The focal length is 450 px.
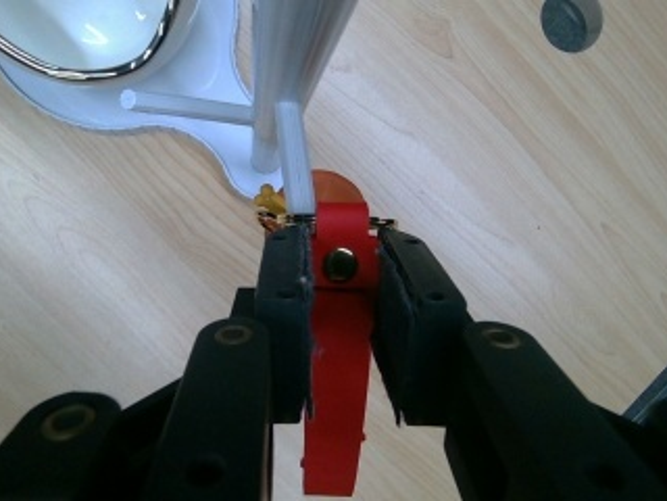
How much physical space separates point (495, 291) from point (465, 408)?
0.983ft

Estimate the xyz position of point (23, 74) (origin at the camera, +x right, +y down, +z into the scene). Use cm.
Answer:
(-20.2, -11.5, 28.0)

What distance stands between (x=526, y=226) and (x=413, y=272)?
0.302 metres

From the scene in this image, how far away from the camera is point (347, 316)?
0.324ft

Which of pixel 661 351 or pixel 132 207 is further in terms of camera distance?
pixel 661 351

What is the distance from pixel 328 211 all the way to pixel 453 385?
0.141 ft

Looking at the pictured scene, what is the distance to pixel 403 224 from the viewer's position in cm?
34.0

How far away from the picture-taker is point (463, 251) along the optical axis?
350 millimetres

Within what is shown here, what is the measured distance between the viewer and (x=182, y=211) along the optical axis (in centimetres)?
31.2

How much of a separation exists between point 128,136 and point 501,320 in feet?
1.001

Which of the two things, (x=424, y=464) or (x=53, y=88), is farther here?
(x=424, y=464)

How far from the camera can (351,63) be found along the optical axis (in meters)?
0.328

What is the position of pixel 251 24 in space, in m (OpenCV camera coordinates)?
(-0.058, -0.159, 0.314)

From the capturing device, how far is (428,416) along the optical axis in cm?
8.3

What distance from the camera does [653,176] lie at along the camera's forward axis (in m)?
0.372

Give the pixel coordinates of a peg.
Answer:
[294,170]

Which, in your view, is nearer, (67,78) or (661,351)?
(67,78)

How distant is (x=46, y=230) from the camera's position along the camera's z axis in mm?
298
